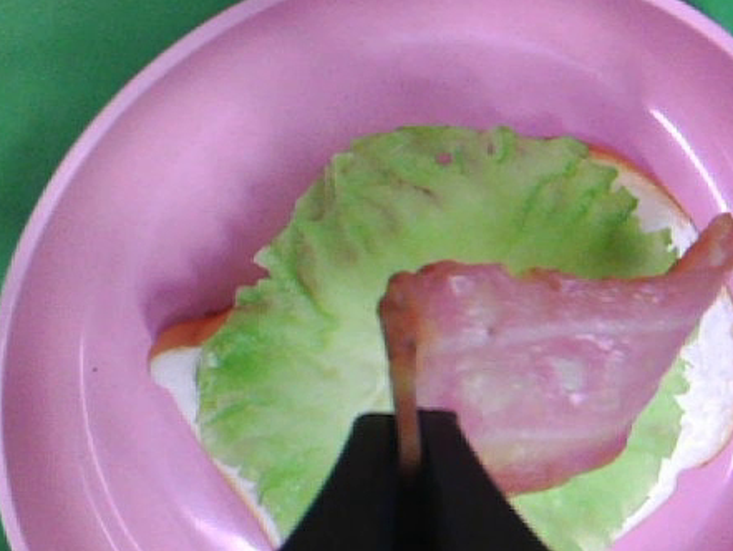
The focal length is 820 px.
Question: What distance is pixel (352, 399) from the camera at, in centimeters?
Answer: Close to 19.2 cm.

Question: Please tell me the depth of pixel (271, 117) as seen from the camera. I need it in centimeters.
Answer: Its depth is about 19.5 cm.

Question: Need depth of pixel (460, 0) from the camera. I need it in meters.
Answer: It's 0.185 m away.

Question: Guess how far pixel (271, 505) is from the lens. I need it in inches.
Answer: The camera is 7.7 in from pixel (271, 505).

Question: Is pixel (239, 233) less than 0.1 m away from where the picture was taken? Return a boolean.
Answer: false

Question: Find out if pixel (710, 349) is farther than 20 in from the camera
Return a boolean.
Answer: false

